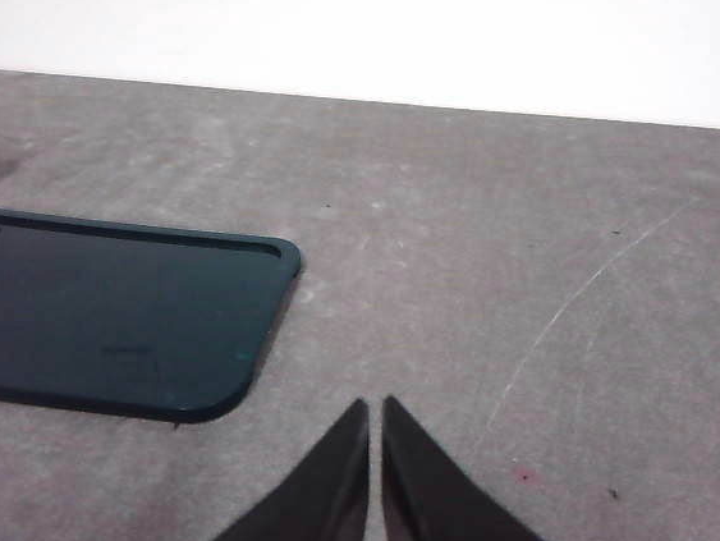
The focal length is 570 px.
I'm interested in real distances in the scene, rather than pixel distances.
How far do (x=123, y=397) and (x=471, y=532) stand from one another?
238 millimetres

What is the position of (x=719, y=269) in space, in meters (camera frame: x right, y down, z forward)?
(0.253, -0.001, 0.403)

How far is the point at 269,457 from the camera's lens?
0.254 meters

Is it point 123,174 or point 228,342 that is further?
point 123,174

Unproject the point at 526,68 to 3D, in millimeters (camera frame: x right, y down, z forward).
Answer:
(188, -229, 655)

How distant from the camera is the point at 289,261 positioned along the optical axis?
37.7cm

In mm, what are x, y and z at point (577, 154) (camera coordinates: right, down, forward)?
(219, -117, 579)

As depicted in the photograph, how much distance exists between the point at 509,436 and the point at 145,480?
162 mm

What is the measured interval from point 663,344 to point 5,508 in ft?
1.094

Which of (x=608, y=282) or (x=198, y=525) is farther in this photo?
(x=608, y=282)

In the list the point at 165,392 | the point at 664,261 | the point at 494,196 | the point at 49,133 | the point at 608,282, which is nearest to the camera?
the point at 165,392

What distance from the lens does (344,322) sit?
13.25 inches

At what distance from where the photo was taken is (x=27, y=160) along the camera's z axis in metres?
0.506

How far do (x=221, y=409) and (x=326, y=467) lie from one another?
0.196m

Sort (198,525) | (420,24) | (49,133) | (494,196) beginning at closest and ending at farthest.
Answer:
(198,525) < (494,196) < (49,133) < (420,24)

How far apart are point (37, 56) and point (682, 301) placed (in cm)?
74.5

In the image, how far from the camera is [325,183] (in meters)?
0.495

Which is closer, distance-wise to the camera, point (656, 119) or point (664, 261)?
point (664, 261)

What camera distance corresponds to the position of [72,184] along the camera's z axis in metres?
0.472

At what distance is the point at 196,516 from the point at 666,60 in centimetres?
65.7

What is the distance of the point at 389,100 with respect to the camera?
69.1 cm

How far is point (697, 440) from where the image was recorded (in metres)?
0.270

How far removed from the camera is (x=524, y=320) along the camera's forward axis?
1.129 ft
